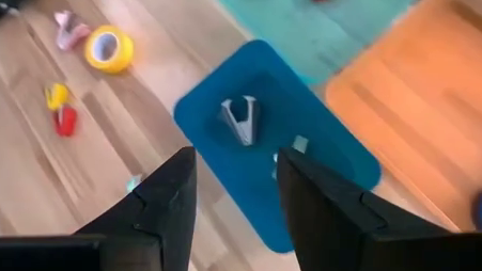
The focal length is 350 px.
**Question:** Ignoring the half of the frame that the yellow roll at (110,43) is in, which half remains to look at, left or right?
**Answer:** right

**Question:** Suppose I mirror this picture across its vertical axis. Would the yellow roll then appear on the right or left?
**Answer:** right

